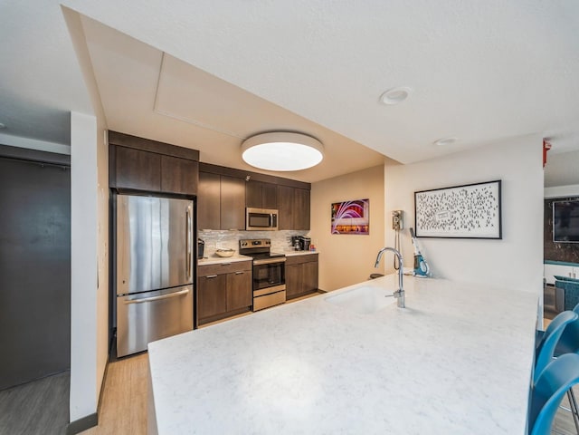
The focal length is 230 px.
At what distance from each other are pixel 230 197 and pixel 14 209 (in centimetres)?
221

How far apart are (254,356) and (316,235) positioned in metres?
3.79

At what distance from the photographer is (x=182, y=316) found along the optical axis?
2756 mm

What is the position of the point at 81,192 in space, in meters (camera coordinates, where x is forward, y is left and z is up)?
(1.54, 1.38, 0.17)

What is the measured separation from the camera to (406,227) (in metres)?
2.74

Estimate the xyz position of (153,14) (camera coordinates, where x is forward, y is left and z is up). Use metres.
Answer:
(0.84, 0.50, 0.74)

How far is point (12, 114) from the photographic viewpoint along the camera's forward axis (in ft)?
5.03

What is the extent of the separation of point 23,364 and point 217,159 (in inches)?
108

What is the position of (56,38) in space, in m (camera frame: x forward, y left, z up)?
(0.94, 0.95, 0.73)

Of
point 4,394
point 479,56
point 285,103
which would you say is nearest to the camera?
point 479,56

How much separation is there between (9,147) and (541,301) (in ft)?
15.1

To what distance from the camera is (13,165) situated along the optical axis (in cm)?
199

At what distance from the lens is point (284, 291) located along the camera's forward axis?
396 cm

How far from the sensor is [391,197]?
289cm

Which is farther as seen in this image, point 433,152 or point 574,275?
point 574,275

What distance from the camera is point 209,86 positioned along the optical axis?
1.57 meters

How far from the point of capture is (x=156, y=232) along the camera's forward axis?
2562mm

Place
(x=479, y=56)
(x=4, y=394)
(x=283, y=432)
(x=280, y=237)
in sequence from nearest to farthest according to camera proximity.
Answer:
(x=283, y=432) → (x=479, y=56) → (x=4, y=394) → (x=280, y=237)

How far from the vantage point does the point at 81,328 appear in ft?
5.09

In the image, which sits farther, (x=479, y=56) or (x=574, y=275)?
(x=574, y=275)

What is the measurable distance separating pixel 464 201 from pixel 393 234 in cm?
82

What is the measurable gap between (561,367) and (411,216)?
194 cm

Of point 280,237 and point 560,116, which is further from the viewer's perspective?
point 280,237
